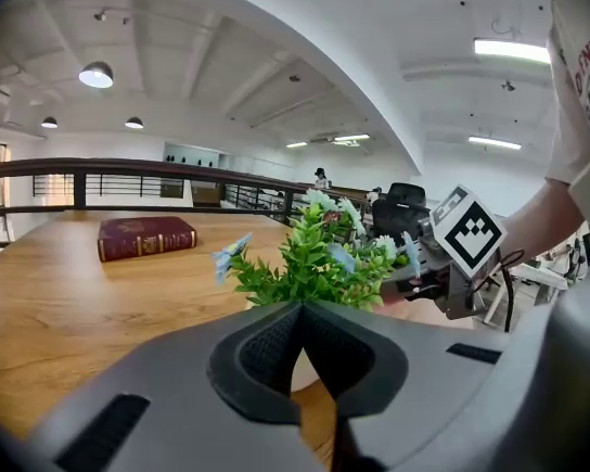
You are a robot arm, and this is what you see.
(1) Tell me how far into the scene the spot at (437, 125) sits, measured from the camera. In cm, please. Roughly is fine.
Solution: ~265cm
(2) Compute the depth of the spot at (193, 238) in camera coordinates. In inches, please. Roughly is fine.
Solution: ~15in
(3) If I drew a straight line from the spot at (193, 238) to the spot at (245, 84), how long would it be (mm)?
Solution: ~4345mm
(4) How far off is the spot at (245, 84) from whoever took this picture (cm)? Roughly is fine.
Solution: ~280cm
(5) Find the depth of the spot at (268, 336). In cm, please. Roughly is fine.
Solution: ~7cm
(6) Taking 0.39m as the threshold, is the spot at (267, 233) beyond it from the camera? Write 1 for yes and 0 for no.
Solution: 1
